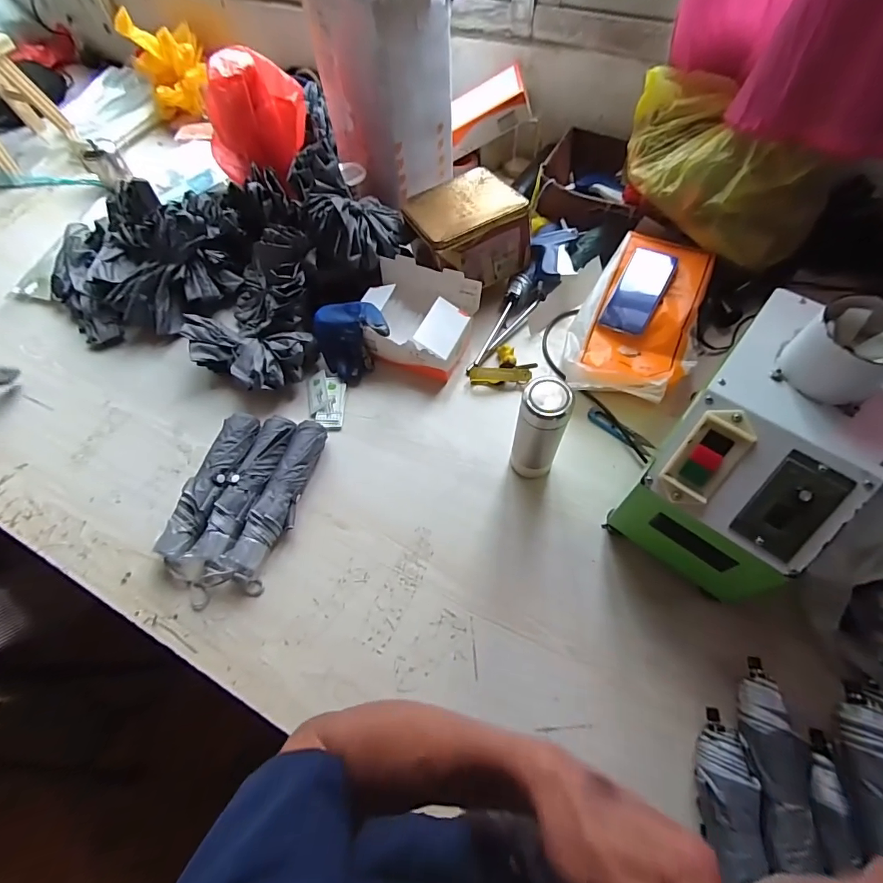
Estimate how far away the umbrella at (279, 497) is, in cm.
68.4
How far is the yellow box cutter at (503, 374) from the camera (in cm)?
77.7
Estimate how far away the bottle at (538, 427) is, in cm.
61.8
